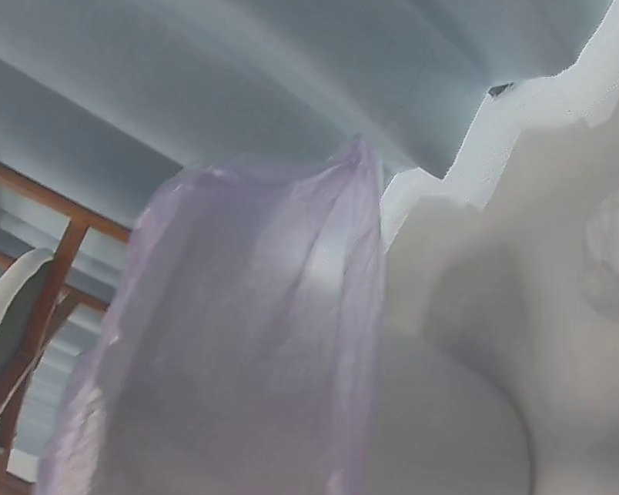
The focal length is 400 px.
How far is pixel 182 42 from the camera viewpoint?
484 millimetres

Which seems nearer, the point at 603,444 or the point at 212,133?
the point at 603,444

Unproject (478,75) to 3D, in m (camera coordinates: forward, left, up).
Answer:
(0.412, -0.178, 0.202)

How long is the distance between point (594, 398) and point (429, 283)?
0.228 meters

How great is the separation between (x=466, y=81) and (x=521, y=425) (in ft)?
1.187

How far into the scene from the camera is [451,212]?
429mm

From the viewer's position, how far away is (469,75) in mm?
408

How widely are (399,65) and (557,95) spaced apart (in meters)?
0.169

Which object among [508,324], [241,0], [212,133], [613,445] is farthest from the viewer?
[212,133]

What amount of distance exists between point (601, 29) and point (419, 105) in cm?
23.1

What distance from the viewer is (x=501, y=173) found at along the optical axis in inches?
14.88

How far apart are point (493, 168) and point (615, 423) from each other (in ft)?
0.989

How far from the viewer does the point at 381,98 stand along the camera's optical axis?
1.280ft

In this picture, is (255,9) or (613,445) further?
(255,9)

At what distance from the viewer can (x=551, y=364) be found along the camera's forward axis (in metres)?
0.222

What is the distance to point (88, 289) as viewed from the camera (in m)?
0.860

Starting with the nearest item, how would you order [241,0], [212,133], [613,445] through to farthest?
1. [613,445]
2. [241,0]
3. [212,133]

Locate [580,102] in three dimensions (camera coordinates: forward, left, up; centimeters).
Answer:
(31.8, -24.8, 15.3)

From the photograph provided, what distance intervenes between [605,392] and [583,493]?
6.3 cm

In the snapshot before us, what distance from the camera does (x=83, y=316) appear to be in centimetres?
89.7

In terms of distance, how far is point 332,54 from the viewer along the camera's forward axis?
0.373 m

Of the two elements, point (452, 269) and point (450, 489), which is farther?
point (452, 269)

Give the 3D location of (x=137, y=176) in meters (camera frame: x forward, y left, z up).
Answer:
(0.625, 0.266, 0.111)
